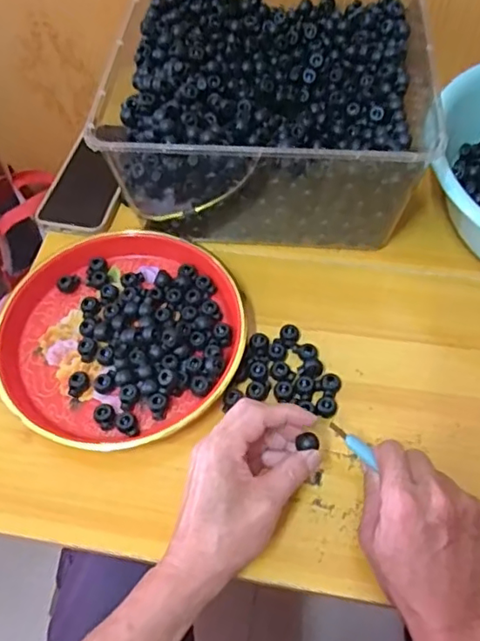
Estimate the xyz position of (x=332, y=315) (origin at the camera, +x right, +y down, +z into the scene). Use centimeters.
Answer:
(8.6, -0.5, 54.4)

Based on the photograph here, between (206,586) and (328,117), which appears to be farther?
(328,117)

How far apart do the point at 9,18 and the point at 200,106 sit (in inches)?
13.19

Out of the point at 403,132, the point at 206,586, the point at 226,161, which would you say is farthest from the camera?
the point at 403,132

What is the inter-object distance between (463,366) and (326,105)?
0.971 ft

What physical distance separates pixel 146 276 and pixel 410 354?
256 mm

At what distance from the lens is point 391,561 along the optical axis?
0.393 metres

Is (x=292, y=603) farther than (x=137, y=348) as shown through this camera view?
Yes

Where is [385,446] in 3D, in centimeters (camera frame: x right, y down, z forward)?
(10.6, 9.2, 42.7)

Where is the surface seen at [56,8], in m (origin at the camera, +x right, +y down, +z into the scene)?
(-0.214, -0.363, 0.665)

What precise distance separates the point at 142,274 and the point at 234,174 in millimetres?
139

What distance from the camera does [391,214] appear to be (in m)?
0.529

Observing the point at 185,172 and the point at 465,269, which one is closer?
the point at 185,172

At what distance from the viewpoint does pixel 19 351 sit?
0.525 m

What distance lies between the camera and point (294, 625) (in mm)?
823

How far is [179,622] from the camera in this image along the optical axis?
0.375 metres

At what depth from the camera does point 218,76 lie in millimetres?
567

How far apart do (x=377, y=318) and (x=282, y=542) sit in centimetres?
21.5

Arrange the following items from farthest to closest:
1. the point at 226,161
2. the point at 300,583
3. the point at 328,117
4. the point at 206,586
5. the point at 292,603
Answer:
1. the point at 292,603
2. the point at 328,117
3. the point at 226,161
4. the point at 300,583
5. the point at 206,586

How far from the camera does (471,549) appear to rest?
0.387 meters

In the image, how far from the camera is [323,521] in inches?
17.76

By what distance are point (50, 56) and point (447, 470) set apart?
0.658m

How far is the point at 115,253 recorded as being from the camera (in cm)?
57.2
